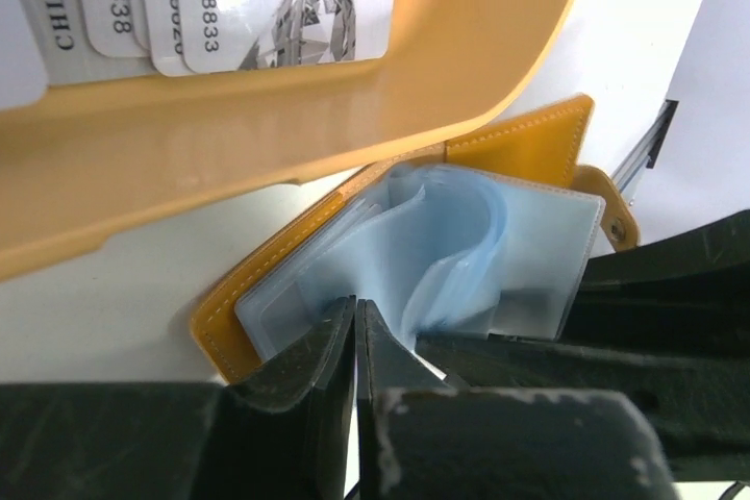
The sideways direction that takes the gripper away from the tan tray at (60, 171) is right.
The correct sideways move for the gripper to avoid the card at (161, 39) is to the right.
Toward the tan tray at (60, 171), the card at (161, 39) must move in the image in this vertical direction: down.
